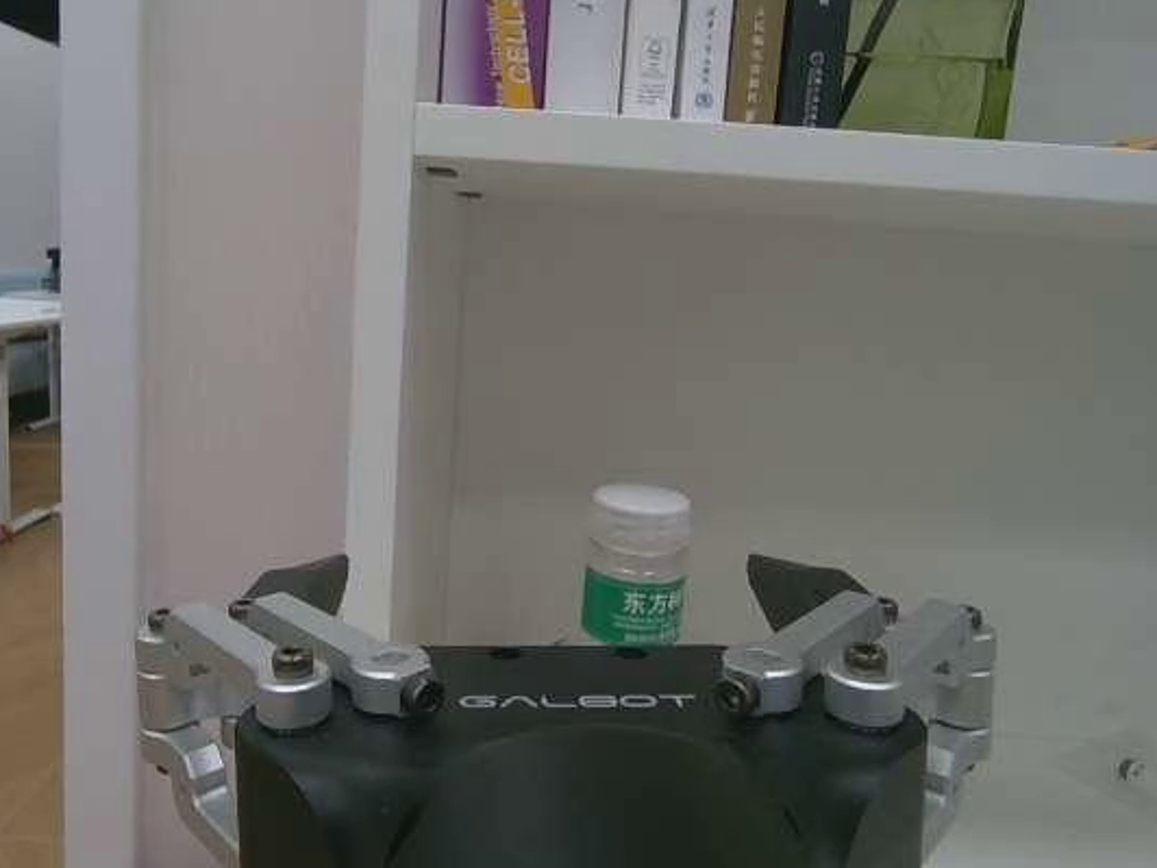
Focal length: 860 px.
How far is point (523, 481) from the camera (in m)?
0.554
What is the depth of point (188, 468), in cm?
57.3
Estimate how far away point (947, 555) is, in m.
0.552
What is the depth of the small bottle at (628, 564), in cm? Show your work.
Physical size ≈ 3.6 cm
Edges: (590, 562), (683, 569)
Size in the image = √((683 − 590)² + (569 − 562)²) = 93 px
Depth = focal length × physical size / size in the image = 860 × 3.6 / 93 = 33.3 cm
